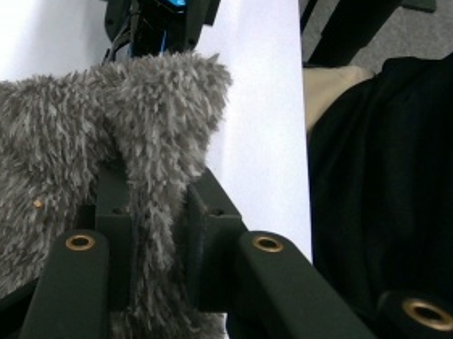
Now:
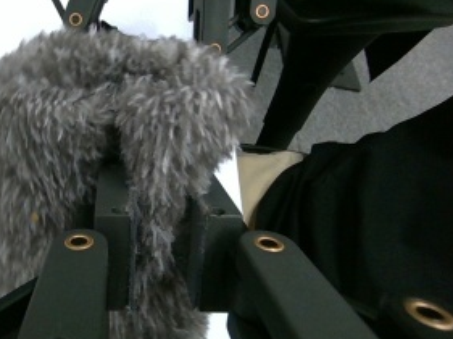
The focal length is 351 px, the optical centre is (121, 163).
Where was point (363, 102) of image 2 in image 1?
[436, 25]
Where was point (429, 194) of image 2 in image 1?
out of view
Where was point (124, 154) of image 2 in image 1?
moved
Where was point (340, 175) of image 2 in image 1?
[430, 92]
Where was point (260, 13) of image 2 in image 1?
out of view
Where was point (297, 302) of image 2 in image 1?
on the gripper
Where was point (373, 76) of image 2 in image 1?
out of view
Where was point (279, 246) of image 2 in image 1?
on the gripper
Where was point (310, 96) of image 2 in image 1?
out of view
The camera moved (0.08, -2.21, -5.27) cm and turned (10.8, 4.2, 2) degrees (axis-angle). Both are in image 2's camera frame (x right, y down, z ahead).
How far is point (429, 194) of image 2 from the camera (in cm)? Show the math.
Same point in image 1: out of view, so can't triangulate
Depth by eye ≈ 30.2 cm
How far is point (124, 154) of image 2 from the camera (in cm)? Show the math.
Same point in image 1: it moved, so can't triangulate
Depth by eye ≈ 8.9 cm
